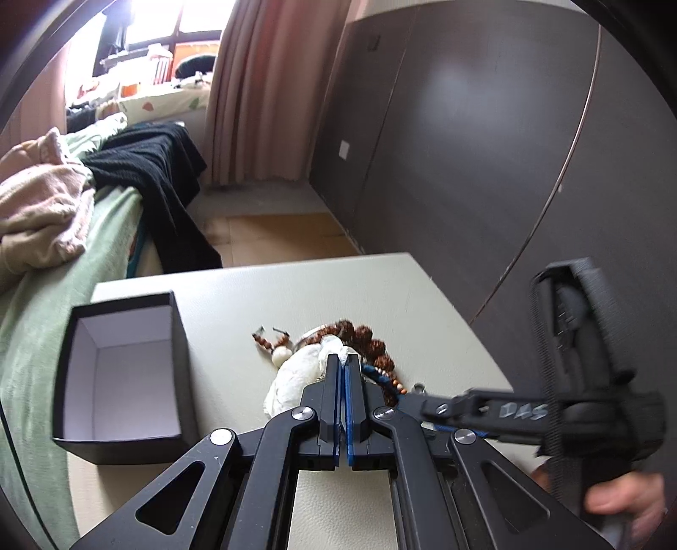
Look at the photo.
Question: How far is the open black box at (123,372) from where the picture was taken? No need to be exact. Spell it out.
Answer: sixteen centimetres

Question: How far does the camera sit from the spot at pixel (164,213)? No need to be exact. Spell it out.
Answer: fifty-three centimetres

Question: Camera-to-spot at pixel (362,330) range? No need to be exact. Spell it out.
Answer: twenty-four centimetres

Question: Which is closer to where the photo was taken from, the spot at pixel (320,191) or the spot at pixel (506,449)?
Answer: the spot at pixel (506,449)

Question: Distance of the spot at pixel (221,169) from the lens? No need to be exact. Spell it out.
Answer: one hundred twenty-six centimetres

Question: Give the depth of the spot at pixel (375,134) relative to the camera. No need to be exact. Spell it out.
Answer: ninety-four centimetres

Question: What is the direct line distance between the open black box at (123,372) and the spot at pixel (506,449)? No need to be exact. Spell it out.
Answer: thirty-six centimetres

